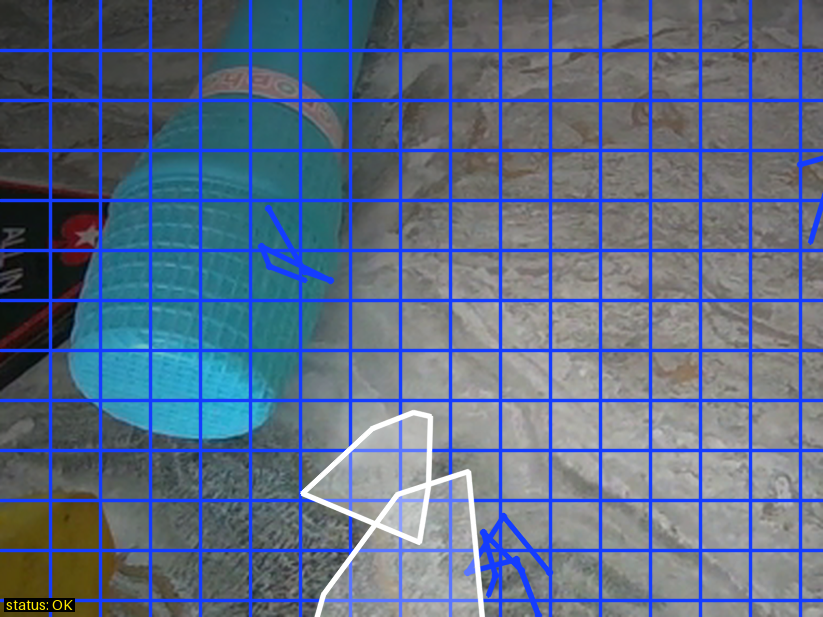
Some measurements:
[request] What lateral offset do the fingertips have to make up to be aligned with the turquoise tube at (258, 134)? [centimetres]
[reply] Around 5.4 centimetres left.
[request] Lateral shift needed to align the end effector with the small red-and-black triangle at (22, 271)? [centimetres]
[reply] 11.5 centimetres left, more or less.
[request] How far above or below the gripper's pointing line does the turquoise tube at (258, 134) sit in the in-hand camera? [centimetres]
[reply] The turquoise tube at (258, 134) is 1.5 centimetres up.
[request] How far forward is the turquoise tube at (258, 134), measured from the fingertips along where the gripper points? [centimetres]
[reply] Around 9.0 centimetres to go.
